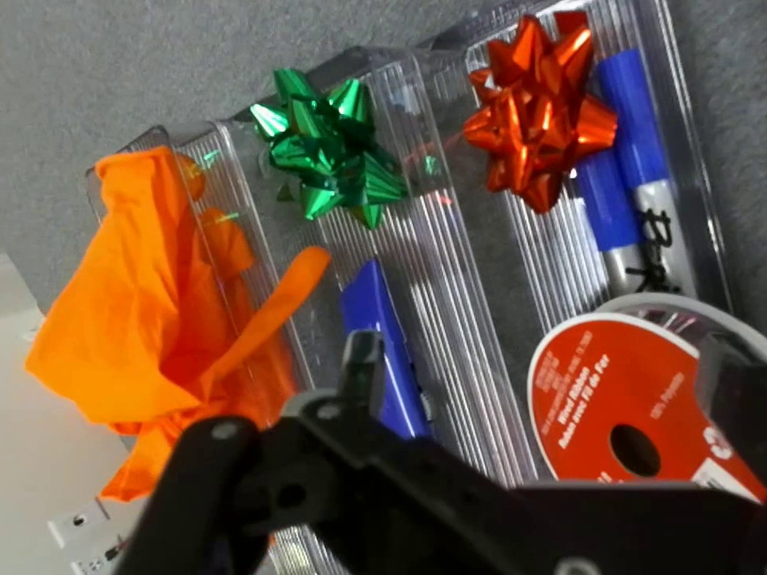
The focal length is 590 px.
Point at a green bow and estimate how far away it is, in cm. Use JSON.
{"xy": [331, 156], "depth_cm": 22.0}
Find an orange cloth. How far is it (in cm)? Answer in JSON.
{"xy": [155, 319], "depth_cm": 20.1}
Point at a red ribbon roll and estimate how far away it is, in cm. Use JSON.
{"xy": [590, 391], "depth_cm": 20.9}
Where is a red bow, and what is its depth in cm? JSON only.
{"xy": [542, 113], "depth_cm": 20.2}
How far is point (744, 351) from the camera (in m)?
0.145
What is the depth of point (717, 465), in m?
0.176
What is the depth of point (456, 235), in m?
0.245
